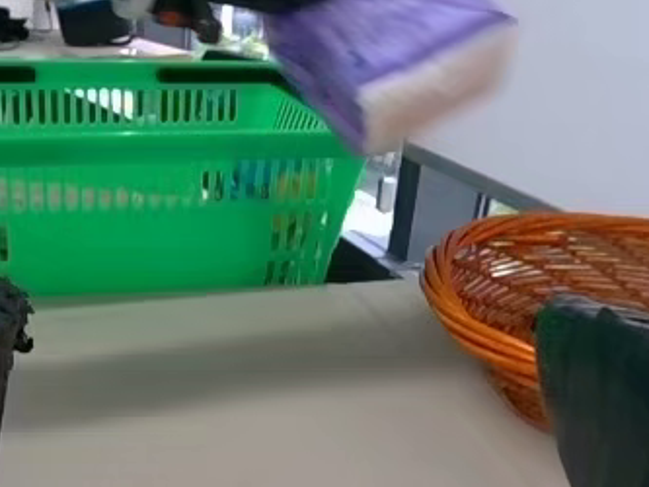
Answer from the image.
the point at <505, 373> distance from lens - 17.3 in
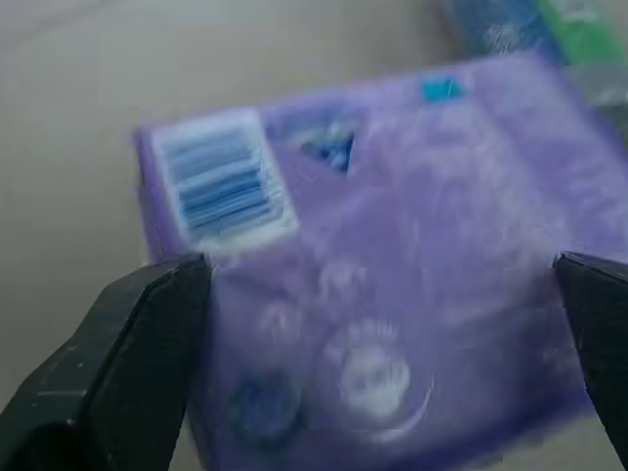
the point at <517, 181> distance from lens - 4.4 in
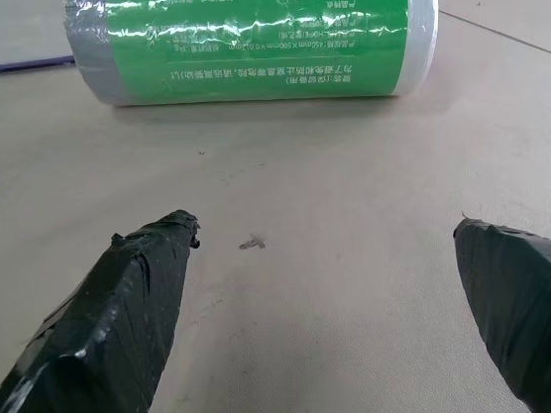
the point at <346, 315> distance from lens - 4.6 in
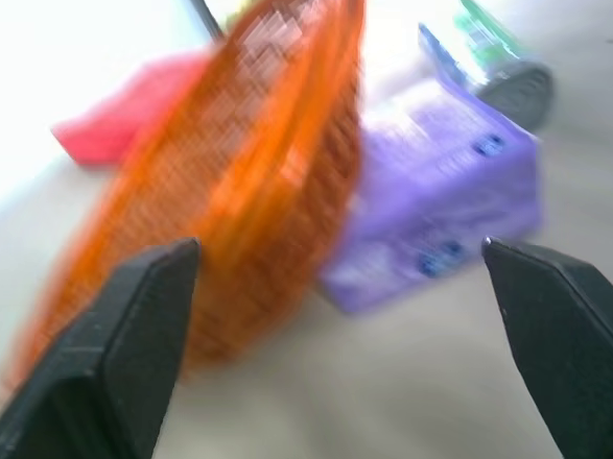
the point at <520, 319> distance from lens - 3.4 in
